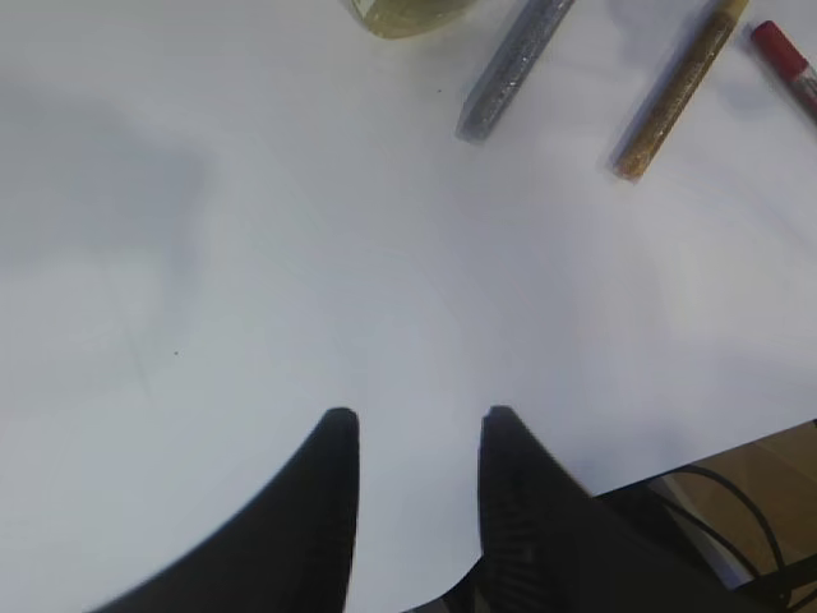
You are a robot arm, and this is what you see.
the silver glue tube seen at x=524, y=45 lateral position vs fingertips: Right 0.052 meters.
end effector approach distance the gold glue tube seen at x=696, y=63: 0.251 meters.
the gold glue tube seen at x=696, y=63 left/right of gripper: Right.
